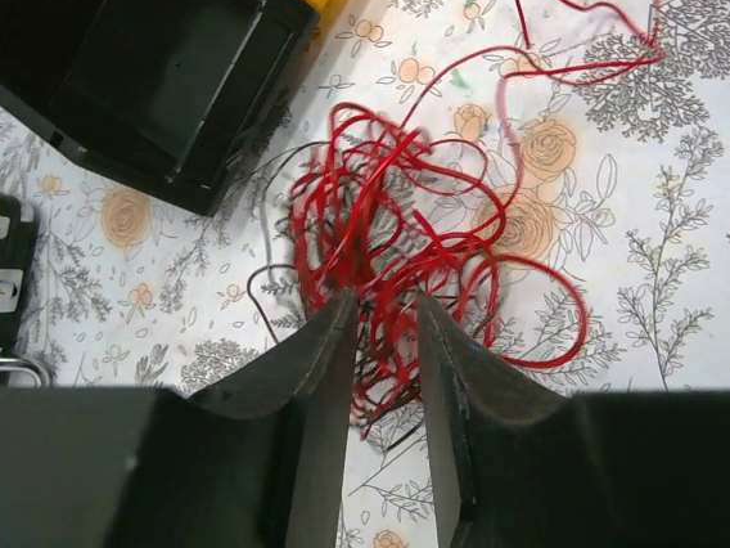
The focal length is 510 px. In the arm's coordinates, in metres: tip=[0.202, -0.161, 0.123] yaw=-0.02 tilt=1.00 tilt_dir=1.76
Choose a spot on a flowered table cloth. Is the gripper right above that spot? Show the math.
Flowered table cloth: at (667, 193)
Going straight down, the gripper lands at: (452, 298)
Error right in the picture ≈ 0.098 m
Error up in the picture ≈ 0.048 m
Picture right, in the arm's axes = (cos(yaw), sin(yaw)) = (cos(-0.02), sin(-0.02)) = (1.000, -0.020)
Picture up, in the arm's axes = (-sin(yaw), cos(yaw)) = (0.020, 1.000)
Move = error right × picture right + error up × picture up = 0.098 × (1.000, -0.020) + 0.048 × (0.020, 1.000) = (0.099, 0.046) m
Target = tip + move = (0.202, -0.161) + (0.099, 0.046) = (0.301, -0.115) m
Length of the move = √(0.099² + 0.046²) = 0.109 m
Lined up (within 0.02 m)? 0.109 ≥ 0.02, so no
